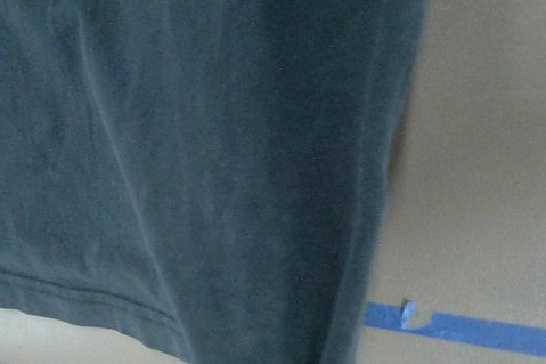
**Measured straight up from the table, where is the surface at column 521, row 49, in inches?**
0.0 in

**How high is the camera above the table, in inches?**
7.2 in

